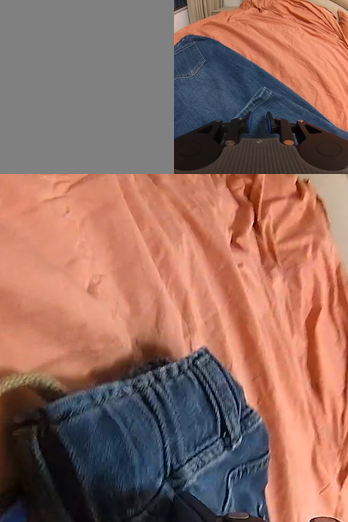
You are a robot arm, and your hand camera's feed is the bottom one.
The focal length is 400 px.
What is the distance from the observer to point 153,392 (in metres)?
0.152

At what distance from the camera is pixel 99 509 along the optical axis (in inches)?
4.64

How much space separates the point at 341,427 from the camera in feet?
3.408

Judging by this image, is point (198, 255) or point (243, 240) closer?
point (198, 255)

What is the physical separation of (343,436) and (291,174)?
0.732 meters

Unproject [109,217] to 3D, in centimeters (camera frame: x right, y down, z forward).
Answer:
(-3.7, -8.0, 23.0)

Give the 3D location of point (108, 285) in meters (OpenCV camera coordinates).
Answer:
(-0.034, -0.033, 0.206)

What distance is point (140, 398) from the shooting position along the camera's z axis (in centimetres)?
14.7

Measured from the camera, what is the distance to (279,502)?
0.440 m

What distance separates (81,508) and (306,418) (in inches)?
28.72

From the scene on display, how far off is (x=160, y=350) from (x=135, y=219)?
98 mm

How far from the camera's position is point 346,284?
3.300 feet

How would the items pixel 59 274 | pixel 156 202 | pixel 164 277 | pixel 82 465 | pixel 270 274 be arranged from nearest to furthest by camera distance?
1. pixel 82 465
2. pixel 59 274
3. pixel 164 277
4. pixel 156 202
5. pixel 270 274

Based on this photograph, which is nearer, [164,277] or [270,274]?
[164,277]

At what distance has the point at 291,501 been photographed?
526 mm

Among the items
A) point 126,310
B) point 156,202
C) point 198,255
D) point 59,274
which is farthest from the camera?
point 198,255

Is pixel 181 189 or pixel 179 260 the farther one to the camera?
pixel 181 189

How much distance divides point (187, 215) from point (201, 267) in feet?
0.212

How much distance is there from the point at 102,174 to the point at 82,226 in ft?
0.210

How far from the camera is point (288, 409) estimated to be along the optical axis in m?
0.636

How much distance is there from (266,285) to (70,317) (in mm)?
576

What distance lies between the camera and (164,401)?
6.05 inches

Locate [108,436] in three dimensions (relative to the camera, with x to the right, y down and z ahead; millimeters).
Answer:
(-22, 30, 129)
